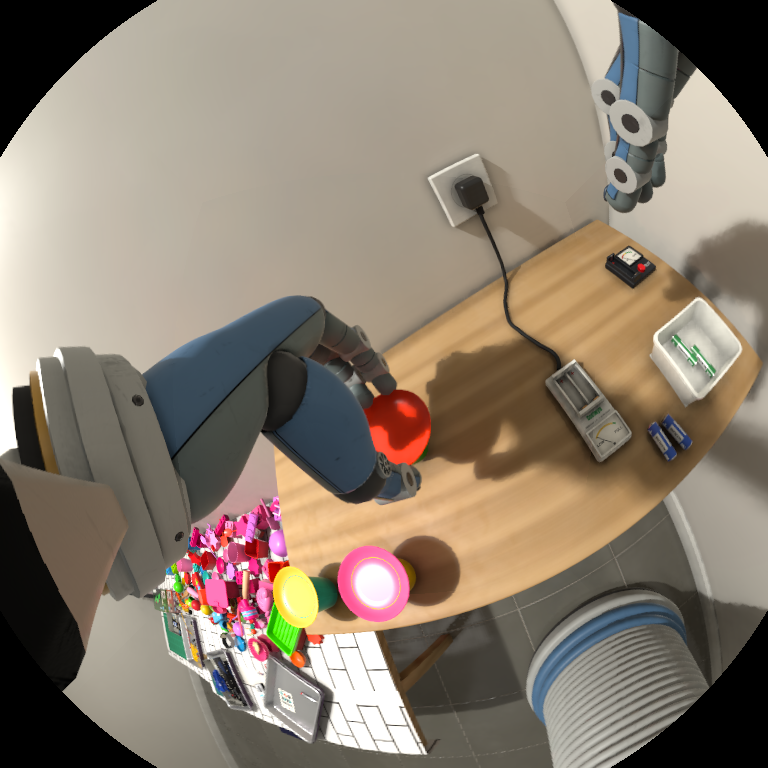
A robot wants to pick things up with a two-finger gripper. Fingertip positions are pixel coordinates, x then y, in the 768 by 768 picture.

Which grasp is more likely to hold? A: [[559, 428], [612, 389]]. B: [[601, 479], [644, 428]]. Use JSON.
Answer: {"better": "A", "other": "slips"}

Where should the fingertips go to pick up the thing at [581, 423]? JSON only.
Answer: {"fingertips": [[564, 426], [609, 392]]}

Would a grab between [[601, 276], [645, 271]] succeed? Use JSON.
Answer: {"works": false, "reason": "finger_hits_object"}

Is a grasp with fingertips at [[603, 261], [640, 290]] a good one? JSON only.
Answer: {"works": true}

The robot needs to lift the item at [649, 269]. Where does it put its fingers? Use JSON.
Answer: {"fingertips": [[602, 261], [647, 286]]}

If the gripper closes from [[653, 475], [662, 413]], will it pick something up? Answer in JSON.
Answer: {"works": false, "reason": "blocked"}

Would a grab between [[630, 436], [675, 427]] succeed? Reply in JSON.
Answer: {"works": false, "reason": "blocked"}

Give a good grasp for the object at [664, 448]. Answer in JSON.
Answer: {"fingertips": [[641, 414], [676, 472]]}

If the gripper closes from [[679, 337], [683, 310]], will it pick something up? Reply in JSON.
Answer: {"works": false, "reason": "slips"}

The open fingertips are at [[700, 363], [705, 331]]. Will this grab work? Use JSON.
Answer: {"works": false, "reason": "too_narrow"}

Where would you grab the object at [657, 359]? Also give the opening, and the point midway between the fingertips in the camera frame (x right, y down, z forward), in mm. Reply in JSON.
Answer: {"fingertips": [[690, 377], [694, 343]], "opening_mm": 57, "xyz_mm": [398, -31, 177]}

